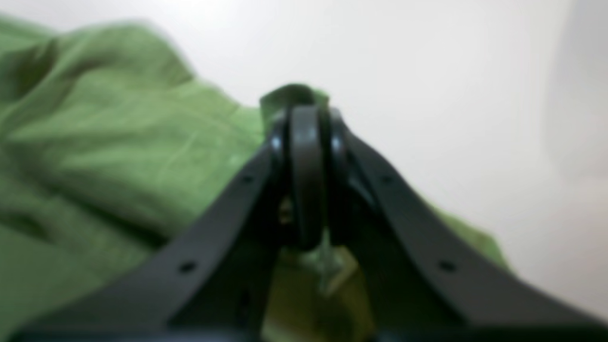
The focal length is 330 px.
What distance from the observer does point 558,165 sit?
20.7cm

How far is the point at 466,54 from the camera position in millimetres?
200

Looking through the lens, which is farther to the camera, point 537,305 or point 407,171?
point 407,171

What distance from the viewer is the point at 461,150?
0.202 metres

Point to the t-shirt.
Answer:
(74, 136)

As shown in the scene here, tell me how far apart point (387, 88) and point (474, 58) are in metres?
0.061

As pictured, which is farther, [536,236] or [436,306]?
[536,236]

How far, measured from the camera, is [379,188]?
3.17 inches

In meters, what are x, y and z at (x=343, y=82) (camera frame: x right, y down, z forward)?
(0.024, -0.054, 0.195)

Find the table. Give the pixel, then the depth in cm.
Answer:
(445,58), 19.9 cm

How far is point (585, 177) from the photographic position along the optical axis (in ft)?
0.685

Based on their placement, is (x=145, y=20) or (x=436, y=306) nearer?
(x=436, y=306)

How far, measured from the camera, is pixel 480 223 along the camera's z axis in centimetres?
20.4

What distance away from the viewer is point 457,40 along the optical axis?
20.0 cm

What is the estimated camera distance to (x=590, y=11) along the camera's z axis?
0.205m

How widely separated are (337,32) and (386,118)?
0.198 feet

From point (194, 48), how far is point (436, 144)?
0.513 feet

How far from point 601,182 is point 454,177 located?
107mm

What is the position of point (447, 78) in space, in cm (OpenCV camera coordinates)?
(9.1, -5.8, 20.0)
